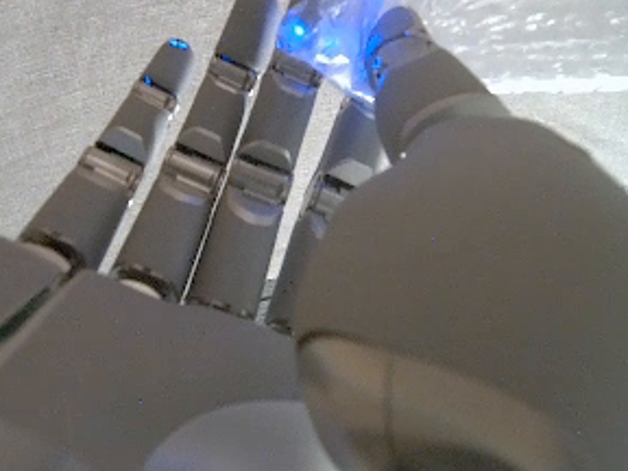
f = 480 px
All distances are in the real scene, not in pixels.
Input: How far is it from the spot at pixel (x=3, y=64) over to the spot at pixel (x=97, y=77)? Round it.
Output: I'd say 5 inches.
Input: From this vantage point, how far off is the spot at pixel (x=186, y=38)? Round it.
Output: Depth: 25 inches.
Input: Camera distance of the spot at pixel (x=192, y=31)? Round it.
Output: About 25 inches.
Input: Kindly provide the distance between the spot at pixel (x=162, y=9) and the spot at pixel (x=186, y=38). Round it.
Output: Looks like 2 inches.
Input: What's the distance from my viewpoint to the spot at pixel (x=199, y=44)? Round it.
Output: The depth is 25 inches.
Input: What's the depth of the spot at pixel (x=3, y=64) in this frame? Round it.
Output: 22 inches or so.
